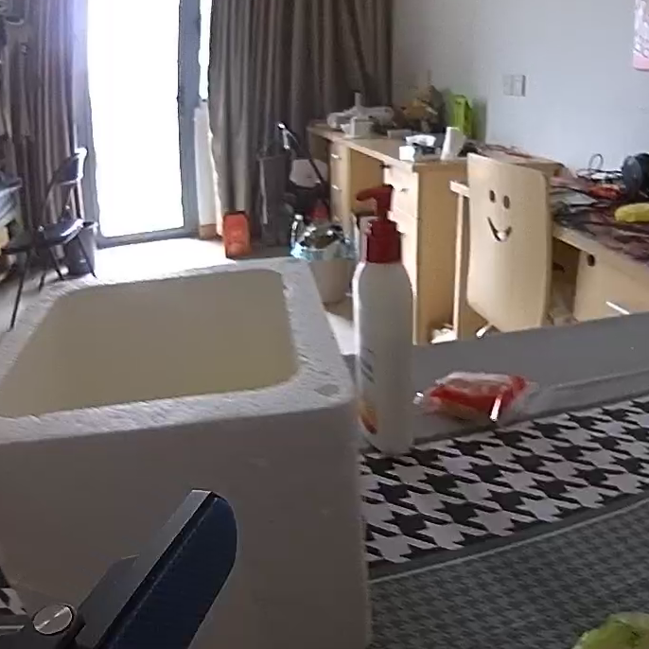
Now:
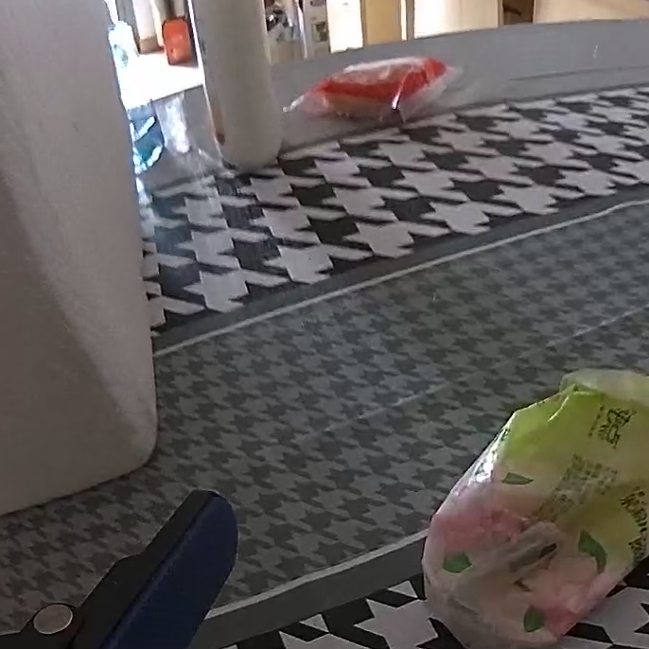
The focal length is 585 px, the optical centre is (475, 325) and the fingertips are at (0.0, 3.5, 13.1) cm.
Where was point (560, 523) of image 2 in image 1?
out of view
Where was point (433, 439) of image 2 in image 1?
[534, 645]
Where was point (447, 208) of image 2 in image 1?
[532, 502]
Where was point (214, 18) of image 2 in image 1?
[383, 354]
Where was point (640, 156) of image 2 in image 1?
out of view
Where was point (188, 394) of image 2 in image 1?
[383, 612]
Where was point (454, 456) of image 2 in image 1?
out of view
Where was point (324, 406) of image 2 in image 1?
[471, 625]
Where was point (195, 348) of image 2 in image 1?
[382, 585]
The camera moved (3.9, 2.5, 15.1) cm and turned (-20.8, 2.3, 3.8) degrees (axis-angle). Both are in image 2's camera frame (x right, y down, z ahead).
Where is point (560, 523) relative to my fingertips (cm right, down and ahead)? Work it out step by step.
In image 1: out of view, so can't triangulate
Depth by eye ~ 12.4 cm
Right of the camera ~ 1.9 cm
Down from the camera ~ 4.4 cm
From the fingertips = (right, down, depth) - fingertips = (1.9, 4.4, 12.4) - (0.0, 3.5, 13.1) = (1.9, 0.9, -0.7) cm
Between the fingers? yes
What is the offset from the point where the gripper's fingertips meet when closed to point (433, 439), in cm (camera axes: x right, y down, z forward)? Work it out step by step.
In image 1: (534, 645)
Lens distortion: too large to triangulate
Depth by eye ~ 16.9 cm
Right of the camera = (x - centre x) * depth / focal length = (433 - 475) * 16.9 / 585 = -1.2 cm
Down from the camera = (y - centre y) * depth / focal length = (439 - 325) * 16.9 / 585 = 3.3 cm
From the fingertips = (right, down, depth) - fingertips = (-1.2, 3.3, 16.9) - (0.0, 3.5, 13.1) = (-1.2, -0.2, 3.8) cm
Between the fingers? no
